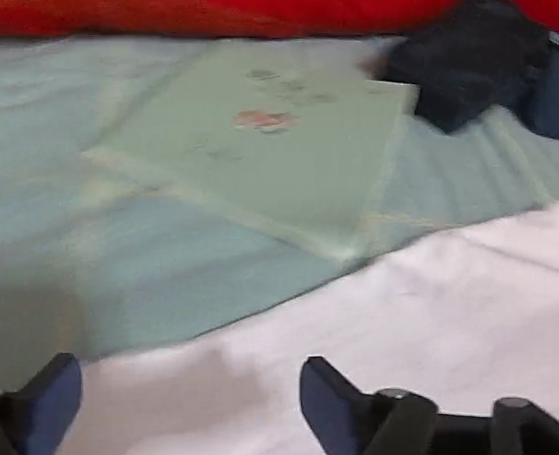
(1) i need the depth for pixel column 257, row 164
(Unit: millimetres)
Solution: 341 millimetres
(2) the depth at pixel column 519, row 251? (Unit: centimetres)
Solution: 32.8 centimetres
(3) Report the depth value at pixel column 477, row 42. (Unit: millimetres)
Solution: 467 millimetres
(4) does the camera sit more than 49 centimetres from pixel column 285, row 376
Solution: no
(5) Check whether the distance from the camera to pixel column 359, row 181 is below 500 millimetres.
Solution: yes
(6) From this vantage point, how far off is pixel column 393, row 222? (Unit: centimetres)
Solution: 33.7 centimetres
